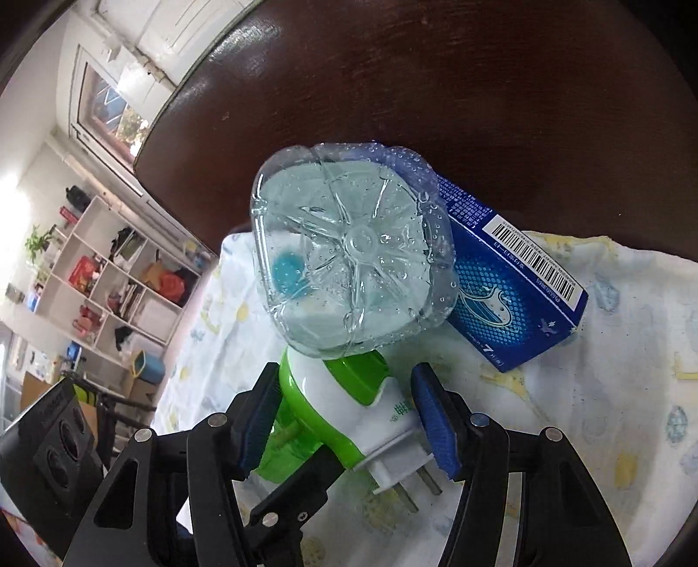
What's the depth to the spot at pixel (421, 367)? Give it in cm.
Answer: 10.1 centimetres.
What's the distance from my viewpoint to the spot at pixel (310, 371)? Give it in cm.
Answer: 8.9 centimetres.
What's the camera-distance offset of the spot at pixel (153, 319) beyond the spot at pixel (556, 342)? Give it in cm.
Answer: 158.3 centimetres.
